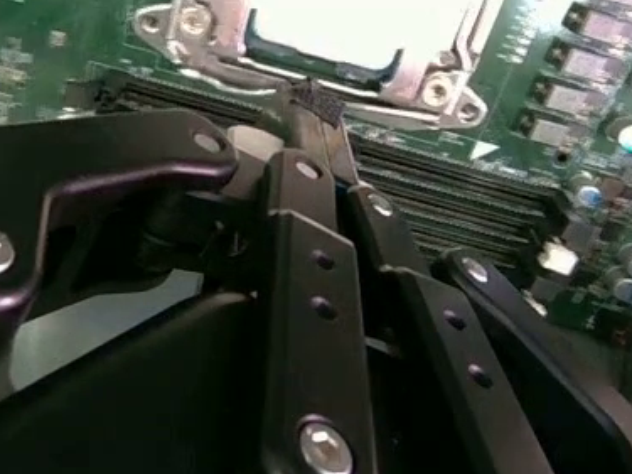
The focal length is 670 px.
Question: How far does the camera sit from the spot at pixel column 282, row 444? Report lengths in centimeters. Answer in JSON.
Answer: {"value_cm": 6.4}

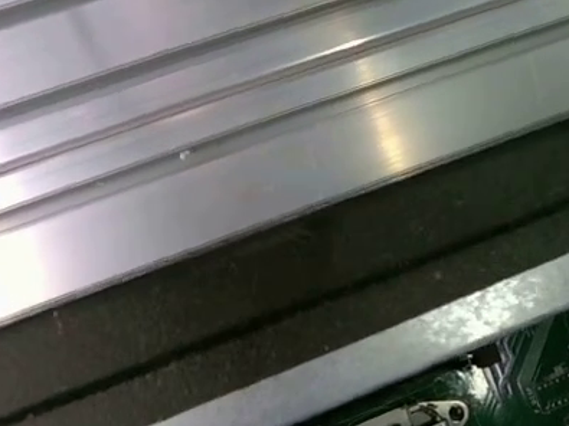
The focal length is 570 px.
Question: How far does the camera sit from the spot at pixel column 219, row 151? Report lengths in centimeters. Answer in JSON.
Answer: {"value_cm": 23.0}

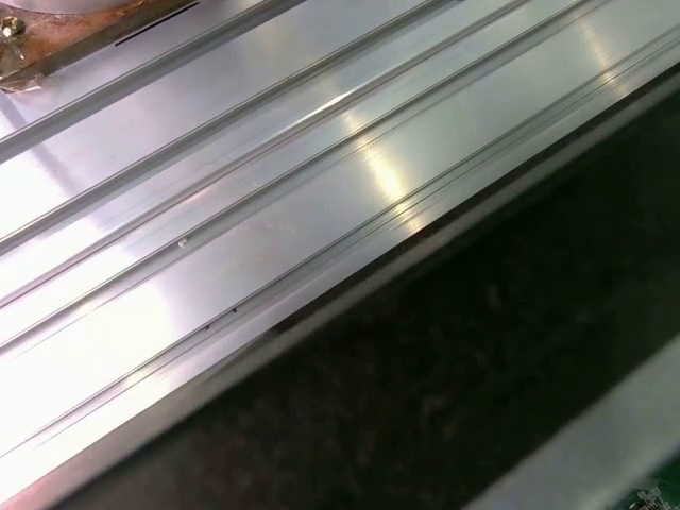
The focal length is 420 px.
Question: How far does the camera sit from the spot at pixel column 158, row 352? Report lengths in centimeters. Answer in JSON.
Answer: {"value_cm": 18.4}

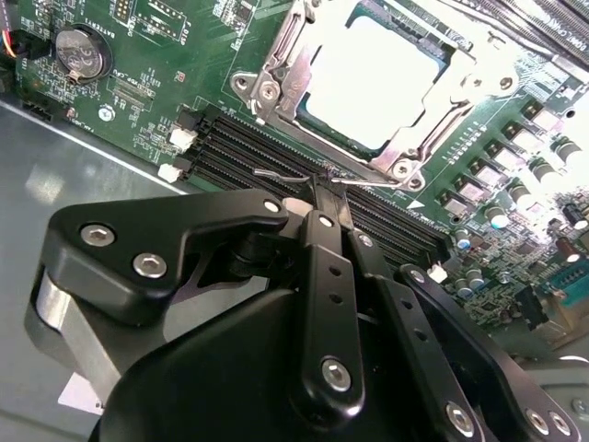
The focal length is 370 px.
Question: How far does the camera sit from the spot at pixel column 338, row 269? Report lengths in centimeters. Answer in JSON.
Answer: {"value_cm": 9.6}

